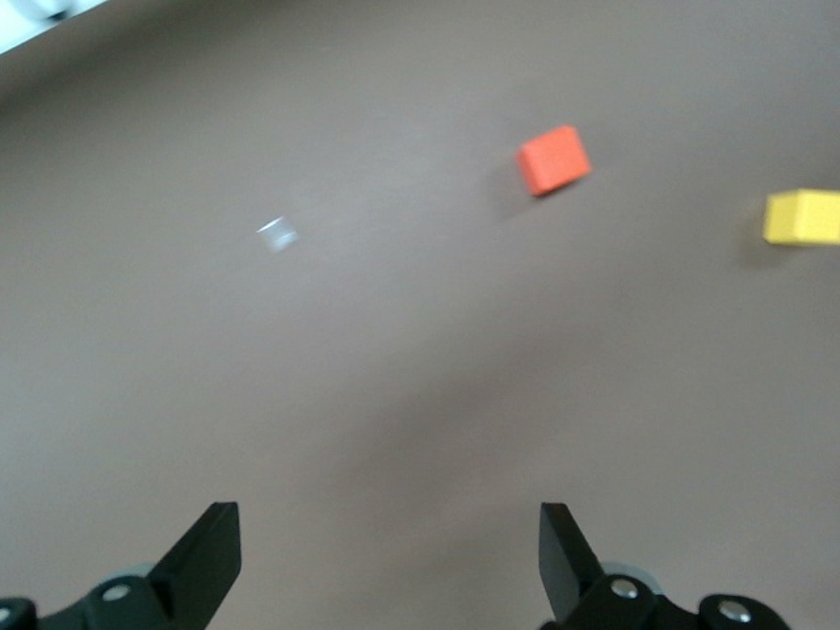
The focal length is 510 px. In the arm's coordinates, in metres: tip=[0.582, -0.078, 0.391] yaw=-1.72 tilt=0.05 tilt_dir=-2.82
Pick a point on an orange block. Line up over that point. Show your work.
Orange block: pixel (553, 160)
Where the gripper would land: (405, 329)
Offset right in the picture ≈ 0.148 m
Offset up in the picture ≈ 0.169 m
Picture right, in the arm's axes = (cos(yaw), sin(yaw)) = (cos(-1.72), sin(-1.72)) = (-0.149, -0.989)
Picture up, in the arm's axes = (-sin(yaw), cos(yaw)) = (0.989, -0.149)
Move = offset right * picture right + offset up * picture up = 0.148 * (-0.149, -0.989) + 0.169 * (0.989, -0.149) = (0.145, -0.172) m
Goal = tip + move = (0.582, -0.078) + (0.145, -0.172) = (0.727, -0.250) m
Length of the move = sqrt(0.145^2 + (-0.172)^2) = 0.225 m
Lined up before the move (within 0.02 m)? 0.225 >= 0.02, so no
